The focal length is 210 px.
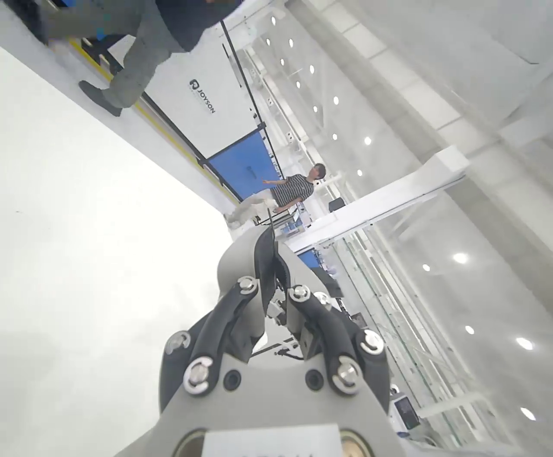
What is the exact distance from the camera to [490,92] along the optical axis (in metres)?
2.607

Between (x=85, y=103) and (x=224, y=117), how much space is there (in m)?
1.266

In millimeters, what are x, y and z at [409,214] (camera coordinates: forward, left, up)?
(4590, -3224, 615)

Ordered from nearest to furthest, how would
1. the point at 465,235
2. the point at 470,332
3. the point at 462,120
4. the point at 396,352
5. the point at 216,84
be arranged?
the point at 216,84
the point at 462,120
the point at 465,235
the point at 470,332
the point at 396,352

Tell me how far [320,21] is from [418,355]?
832.8 cm

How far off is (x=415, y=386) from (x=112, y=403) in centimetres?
667.6

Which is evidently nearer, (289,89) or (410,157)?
(410,157)

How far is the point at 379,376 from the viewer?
62 mm

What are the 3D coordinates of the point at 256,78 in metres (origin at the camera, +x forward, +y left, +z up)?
(5.853, 0.503, 4.893)

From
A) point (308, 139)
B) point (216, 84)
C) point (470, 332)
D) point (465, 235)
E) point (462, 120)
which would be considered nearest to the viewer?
point (216, 84)

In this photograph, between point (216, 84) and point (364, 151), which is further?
point (364, 151)

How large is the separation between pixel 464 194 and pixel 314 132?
13.497ft

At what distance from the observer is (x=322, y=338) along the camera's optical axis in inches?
2.88

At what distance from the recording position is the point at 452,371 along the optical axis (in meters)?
4.202

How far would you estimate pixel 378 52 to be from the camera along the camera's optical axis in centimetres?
361.8

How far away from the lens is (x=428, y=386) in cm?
455.5

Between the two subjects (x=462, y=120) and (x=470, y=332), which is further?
(x=470, y=332)

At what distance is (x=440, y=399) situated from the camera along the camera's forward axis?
4.372 metres

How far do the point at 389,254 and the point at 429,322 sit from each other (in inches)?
73.53

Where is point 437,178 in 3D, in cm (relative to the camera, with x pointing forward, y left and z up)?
(320.1, -272.9, 103.6)

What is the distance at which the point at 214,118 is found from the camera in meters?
2.196

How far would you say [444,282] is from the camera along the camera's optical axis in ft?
14.242

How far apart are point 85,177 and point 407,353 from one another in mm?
6557
